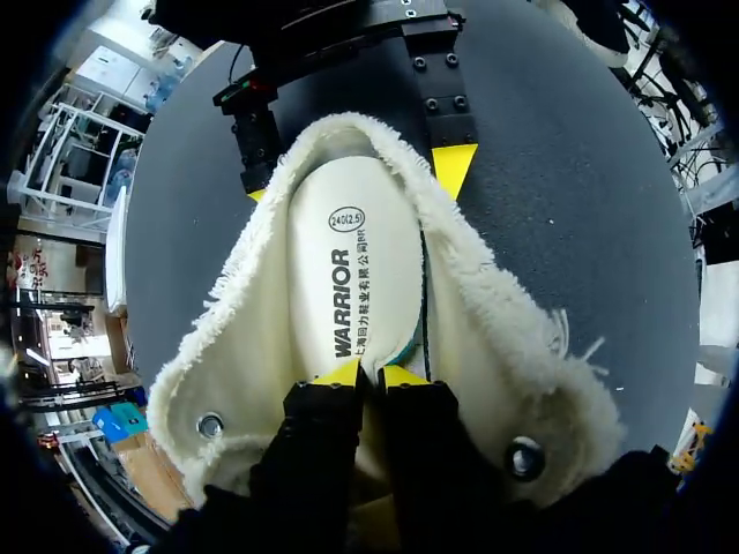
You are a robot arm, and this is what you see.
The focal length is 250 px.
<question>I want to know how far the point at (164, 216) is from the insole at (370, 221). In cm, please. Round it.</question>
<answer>Best guess: 27cm.</answer>
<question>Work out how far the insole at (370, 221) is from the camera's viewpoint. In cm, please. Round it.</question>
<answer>Around 10cm.</answer>
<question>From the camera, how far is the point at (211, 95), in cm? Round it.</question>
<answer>Looks like 20cm.</answer>
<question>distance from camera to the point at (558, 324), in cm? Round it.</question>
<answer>10cm.</answer>
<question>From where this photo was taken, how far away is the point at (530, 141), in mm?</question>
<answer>The camera is 106mm from the point at (530, 141).</answer>
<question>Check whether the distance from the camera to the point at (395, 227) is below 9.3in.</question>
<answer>Yes</answer>
